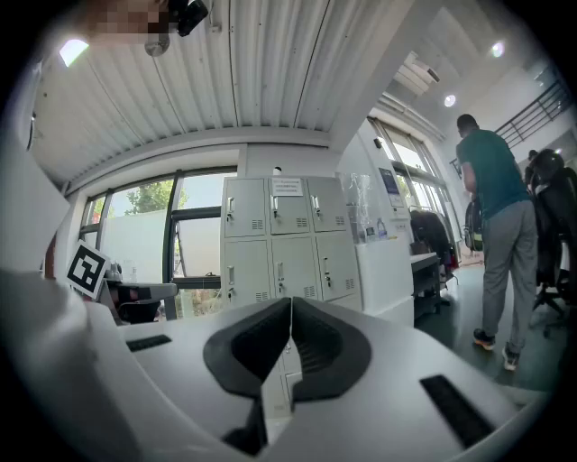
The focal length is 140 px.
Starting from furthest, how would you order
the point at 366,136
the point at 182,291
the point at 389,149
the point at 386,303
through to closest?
the point at 389,149 → the point at 366,136 → the point at 182,291 → the point at 386,303

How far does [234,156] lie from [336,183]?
4.512 ft

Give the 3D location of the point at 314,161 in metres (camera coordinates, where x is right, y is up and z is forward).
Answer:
(0.314, 0.898, 1.646)

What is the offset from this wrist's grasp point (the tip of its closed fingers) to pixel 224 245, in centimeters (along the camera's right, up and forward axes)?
(-39.6, -3.9, 68.7)

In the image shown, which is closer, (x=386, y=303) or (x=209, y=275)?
(x=386, y=303)

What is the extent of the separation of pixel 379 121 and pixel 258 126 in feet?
12.254

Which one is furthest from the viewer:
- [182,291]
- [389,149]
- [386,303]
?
[389,149]

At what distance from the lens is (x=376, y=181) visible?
1730 mm

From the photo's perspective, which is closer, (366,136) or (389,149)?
(366,136)

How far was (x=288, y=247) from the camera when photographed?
0.850 m

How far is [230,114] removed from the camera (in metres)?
1.285

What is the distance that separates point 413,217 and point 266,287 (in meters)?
2.278

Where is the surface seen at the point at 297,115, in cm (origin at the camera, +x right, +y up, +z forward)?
(10.0, 147.0, 141.9)

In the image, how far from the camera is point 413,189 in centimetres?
229.6

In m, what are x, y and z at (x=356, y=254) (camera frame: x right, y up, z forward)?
(0.487, -0.169, 0.933)

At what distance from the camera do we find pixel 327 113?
54.98 inches

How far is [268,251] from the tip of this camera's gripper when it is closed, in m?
0.735

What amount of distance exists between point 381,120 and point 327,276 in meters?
4.826

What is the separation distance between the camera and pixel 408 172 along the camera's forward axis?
2.442 meters

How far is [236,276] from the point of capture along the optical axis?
0.760 meters

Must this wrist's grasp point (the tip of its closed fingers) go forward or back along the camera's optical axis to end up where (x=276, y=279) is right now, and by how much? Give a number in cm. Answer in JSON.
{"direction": "forward", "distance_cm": 68.5}

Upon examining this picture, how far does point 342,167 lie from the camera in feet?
5.566

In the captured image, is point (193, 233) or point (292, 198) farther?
point (193, 233)

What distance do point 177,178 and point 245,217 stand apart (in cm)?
163.3

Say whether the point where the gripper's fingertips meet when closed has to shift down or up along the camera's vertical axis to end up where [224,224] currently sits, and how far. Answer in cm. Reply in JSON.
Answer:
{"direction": "up", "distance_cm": 9.6}

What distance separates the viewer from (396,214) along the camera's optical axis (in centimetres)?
163.6

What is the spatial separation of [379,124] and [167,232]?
5169 millimetres
